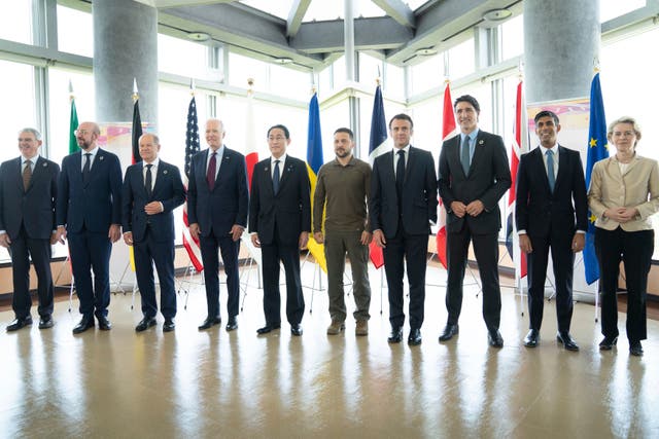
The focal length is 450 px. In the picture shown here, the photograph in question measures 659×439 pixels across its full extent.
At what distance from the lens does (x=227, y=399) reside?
2.35 meters

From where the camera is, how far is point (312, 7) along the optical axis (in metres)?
7.84

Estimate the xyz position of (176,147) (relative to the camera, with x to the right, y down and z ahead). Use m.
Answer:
(-2.39, -1.13, 7.11)

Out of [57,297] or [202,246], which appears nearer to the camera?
[202,246]

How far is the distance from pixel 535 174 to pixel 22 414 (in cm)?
327

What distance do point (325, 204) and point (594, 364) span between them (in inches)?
82.7

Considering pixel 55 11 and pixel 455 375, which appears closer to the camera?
pixel 455 375

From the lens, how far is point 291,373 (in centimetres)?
269

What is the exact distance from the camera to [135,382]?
2.61 meters

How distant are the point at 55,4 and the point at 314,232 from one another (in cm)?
487

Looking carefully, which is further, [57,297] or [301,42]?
[301,42]

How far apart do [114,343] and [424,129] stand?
6.30 meters

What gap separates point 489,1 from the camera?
589 cm

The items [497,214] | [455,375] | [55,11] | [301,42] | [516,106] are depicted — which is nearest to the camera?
[455,375]

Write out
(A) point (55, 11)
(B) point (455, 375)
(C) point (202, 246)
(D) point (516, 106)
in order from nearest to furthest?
(B) point (455, 375), (C) point (202, 246), (D) point (516, 106), (A) point (55, 11)

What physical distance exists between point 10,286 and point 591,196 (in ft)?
18.5

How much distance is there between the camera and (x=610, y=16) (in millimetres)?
5160

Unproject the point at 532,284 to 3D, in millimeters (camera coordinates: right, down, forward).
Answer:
(1400, 447, 3127)

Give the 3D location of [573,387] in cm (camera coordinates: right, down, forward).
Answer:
(130, 90, 243)

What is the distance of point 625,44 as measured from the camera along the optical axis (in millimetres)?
5117

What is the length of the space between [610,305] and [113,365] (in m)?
3.25

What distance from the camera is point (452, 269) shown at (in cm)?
326

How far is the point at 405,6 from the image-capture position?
7176mm
